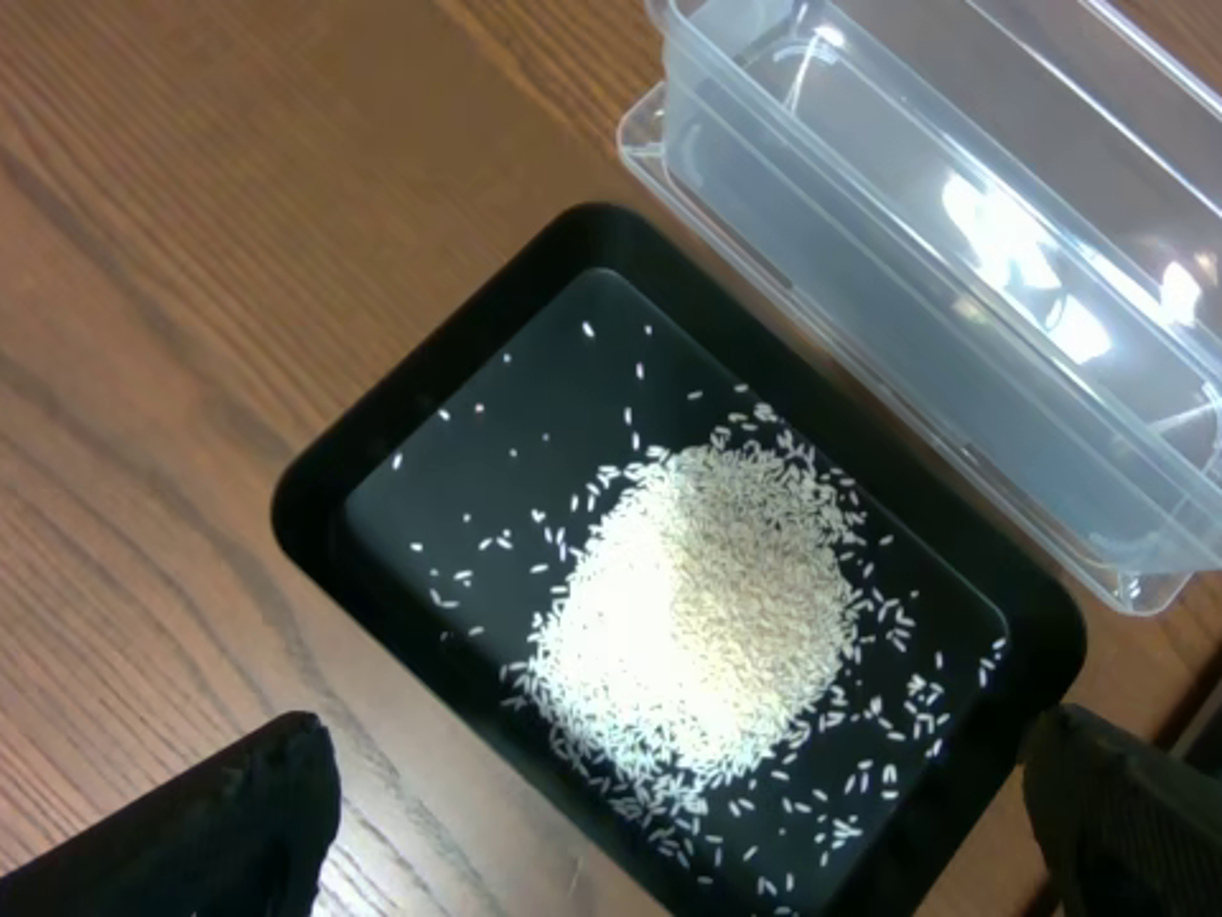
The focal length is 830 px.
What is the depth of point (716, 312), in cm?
35.8
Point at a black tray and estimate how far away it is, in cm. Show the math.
Location: (360, 510)
Edge pixels: (425, 344), (960, 838)
Size in pixels = sqrt((960 - 425)^2 + (838 - 344)^2) = 728 px
Physical size: about 28.4 cm
Depth = focal length * physical size / size in pixels = 830 * 28.4 / 728 = 32.4 cm
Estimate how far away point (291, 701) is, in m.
0.32
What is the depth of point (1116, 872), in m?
0.08
